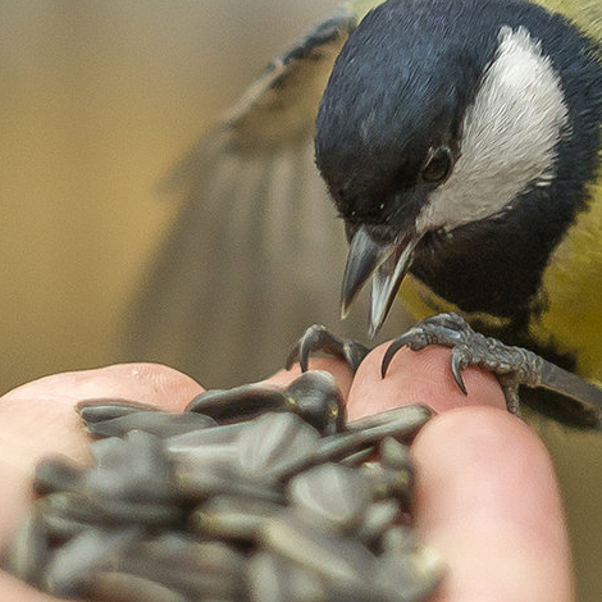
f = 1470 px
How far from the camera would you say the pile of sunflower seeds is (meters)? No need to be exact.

0.13

